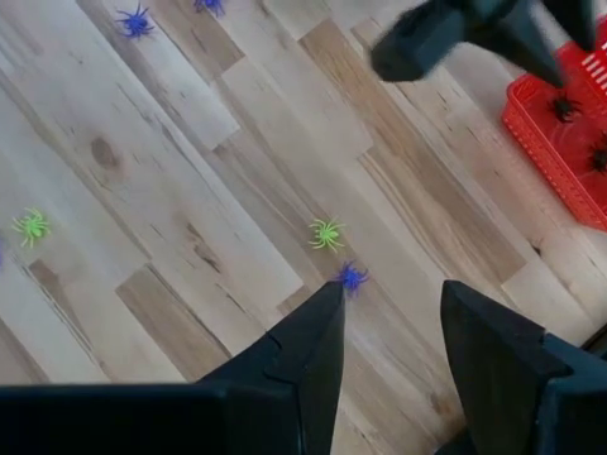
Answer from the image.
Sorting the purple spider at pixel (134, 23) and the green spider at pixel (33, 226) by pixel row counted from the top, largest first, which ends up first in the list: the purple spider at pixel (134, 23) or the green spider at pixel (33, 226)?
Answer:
The green spider.
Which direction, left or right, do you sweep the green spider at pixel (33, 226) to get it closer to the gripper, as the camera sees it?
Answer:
Right.
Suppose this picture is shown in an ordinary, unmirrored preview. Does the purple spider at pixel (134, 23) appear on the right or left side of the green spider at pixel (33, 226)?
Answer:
Right.
